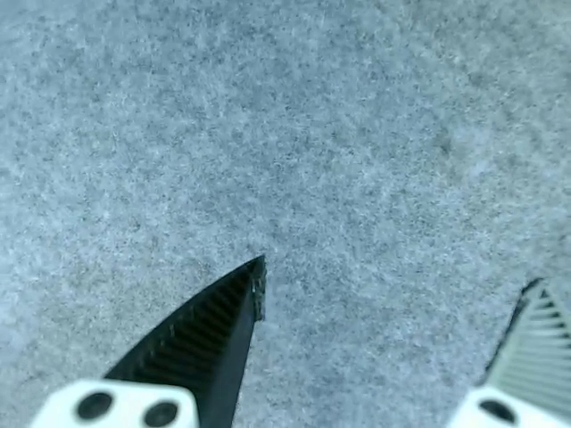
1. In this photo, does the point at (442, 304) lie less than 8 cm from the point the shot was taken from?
No
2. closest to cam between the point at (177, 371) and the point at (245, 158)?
The point at (177, 371)
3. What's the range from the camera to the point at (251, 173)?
16.5 cm
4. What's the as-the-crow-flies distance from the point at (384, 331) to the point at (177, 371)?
10.7 cm
